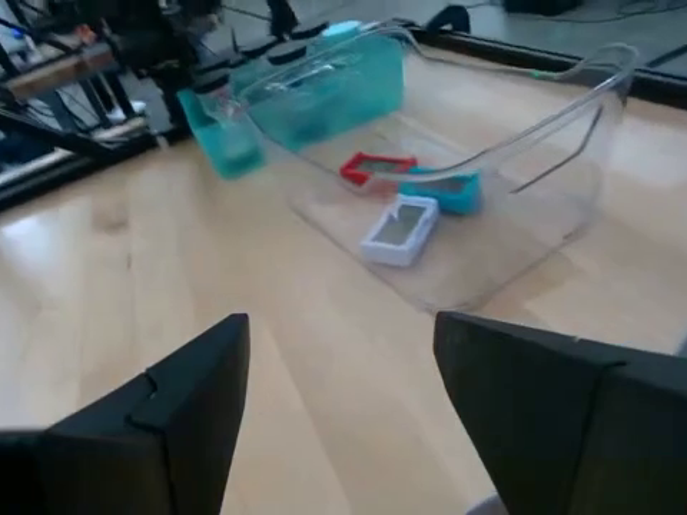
<question>So how far away from us is the white rectangle located at (398, 228) in this picture (mm)? Leave out the unit.</question>
<answer>345</answer>
<question>The spot at (206, 122) vs the spot at (223, 265): how much deeper into the scene is the first (mm)? Leave out the unit.</question>
<answer>116</answer>
<question>What's the distance from my viewpoint to the teal rectangle located at (442, 189) (mm)? Leave out the unit.</question>
<answer>371</answer>
<question>What's the camera's distance to the red rectangle located at (375, 165) (mm)? Leave out the unit.</question>
<answer>428</answer>
